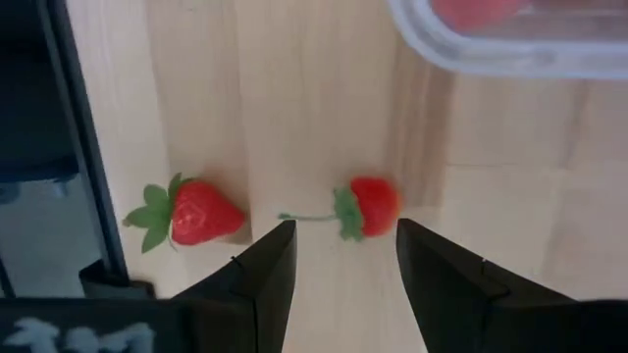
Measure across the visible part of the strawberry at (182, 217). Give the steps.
Real size ≈ 3.2 cm
Endpoints: (171, 181), (191, 244)
Apparent size = sqrt((191 - 171)^2 + (244 - 181)^2) = 66 px
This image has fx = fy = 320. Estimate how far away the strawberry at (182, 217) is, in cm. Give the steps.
Depth = focal length * real size / apparent size = 320 * 3.2 / 66 = 15.5 cm
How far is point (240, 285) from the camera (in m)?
0.062
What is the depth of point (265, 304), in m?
0.066
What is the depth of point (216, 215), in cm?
15.2
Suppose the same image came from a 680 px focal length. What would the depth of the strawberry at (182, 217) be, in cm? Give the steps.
Depth = focal length * real size / apparent size = 680 * 3.2 / 66 = 33.0 cm
